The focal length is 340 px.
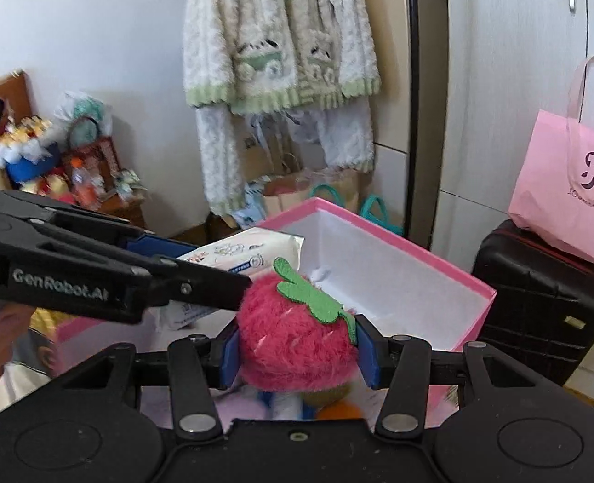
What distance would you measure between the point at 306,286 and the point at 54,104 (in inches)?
53.74

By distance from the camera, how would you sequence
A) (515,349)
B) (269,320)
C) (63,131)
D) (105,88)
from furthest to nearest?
(105,88), (63,131), (515,349), (269,320)

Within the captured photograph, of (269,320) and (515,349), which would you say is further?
(515,349)

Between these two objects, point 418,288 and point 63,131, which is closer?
point 418,288

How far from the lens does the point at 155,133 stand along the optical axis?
1.299 meters

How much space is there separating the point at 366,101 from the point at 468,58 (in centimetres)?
41.3

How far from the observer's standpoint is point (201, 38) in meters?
0.697

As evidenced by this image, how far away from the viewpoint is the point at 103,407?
5.4cm

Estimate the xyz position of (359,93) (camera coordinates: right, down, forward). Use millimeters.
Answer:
(176, -419, 898)

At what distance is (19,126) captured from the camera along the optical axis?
867mm

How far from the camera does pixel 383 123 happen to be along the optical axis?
108.3cm

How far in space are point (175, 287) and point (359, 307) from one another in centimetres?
26.8

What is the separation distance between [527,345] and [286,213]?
2.168 feet

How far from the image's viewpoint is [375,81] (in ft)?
2.946

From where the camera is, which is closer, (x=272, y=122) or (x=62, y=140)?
(x=62, y=140)

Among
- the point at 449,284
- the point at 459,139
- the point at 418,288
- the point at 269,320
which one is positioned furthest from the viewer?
the point at 459,139

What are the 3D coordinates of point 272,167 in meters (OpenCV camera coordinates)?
(-0.108, -0.326, 1.485)

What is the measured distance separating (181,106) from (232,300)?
4.549 feet

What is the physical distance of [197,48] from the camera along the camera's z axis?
710 mm

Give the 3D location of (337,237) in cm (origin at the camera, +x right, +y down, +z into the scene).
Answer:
(4.1, -0.4, 35.3)

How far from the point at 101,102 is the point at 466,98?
46.76 inches

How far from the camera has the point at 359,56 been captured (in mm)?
858

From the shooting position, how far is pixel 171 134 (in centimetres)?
134.1
